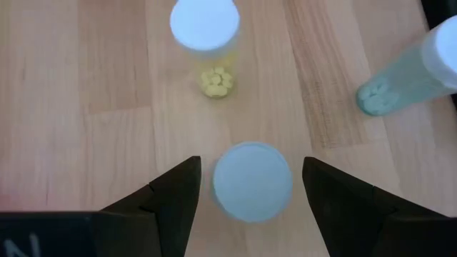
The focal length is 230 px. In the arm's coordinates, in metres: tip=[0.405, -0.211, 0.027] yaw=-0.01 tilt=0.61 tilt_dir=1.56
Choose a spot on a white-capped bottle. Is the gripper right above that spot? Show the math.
White-capped bottle: at (251, 178)
Spot straight below the gripper: (251, 171)
Offset right in the picture ≈ -0.003 m
Offset up in the picture ≈ -0.005 m
Picture right, in the arm's axes = (cos(yaw), sin(yaw)) = (cos(-0.01), sin(-0.01)) = (1.000, -0.010)
Picture up, in the arm's axes = (-sin(yaw), cos(yaw)) = (0.010, 1.000)
Move = offset right × picture right + offset up × picture up = -0.003 × (1.000, -0.010) + (-0.005) × (0.010, 1.000) = (-0.003, -0.005) m
Target = tip + move = (0.405, -0.211) + (-0.003, -0.005) = (0.402, -0.216) m
Length of the move = √((-0.003)² + (-0.005)²) = 0.006 m
Lined up (within 0.02 m)? 0.006 < 0.02, so yes
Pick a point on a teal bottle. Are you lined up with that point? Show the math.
Teal bottle: at (403, 78)
Spot straight below the gripper: (251, 171)
Offset right in the picture ≈ 0.071 m
Offset up in the picture ≈ 0.041 m
Picture right, in the arm's axes = (cos(yaw), sin(yaw)) = (cos(-0.01), sin(-0.01)) = (1.000, -0.010)
Picture up, in the arm's axes = (-sin(yaw), cos(yaw)) = (0.010, 1.000)
Move = offset right × picture right + offset up × picture up = 0.071 × (1.000, -0.010) + 0.041 × (0.010, 1.000) = (0.071, 0.040) m
Target = tip + move = (0.405, -0.211) + (0.071, 0.040) = (0.476, -0.171) m
Length of the move = √(0.071² + 0.040²) = 0.081 m
Lined up (within 0.02 m)? 0.081 ≥ 0.02, so no
